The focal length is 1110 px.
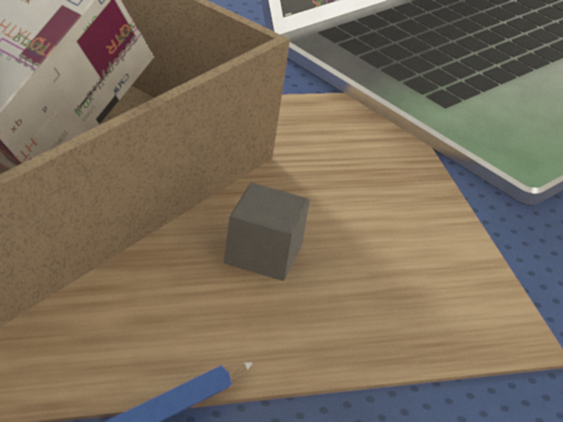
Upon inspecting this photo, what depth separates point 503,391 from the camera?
49.8 centimetres

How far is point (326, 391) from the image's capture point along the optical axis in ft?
1.58

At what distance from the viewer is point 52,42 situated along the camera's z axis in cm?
52.4

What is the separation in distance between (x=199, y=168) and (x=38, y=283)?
0.11 m

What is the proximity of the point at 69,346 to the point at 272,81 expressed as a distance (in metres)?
0.18

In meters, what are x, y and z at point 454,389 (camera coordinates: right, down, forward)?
(0.077, 0.080, 0.495)

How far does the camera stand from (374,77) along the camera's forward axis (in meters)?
0.69

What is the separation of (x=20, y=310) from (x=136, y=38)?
6.19 inches

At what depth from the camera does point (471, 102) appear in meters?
0.69

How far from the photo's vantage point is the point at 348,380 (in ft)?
1.60

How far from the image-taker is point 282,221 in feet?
1.72

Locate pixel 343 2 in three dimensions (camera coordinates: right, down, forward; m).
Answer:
(0.042, -0.142, 0.762)

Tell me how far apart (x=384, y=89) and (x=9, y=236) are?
29.4 centimetres

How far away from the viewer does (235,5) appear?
30.67 inches

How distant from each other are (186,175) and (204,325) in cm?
8.8

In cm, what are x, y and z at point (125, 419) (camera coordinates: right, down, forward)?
(-6.2, 8.2, 44.1)

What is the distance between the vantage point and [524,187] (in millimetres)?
616
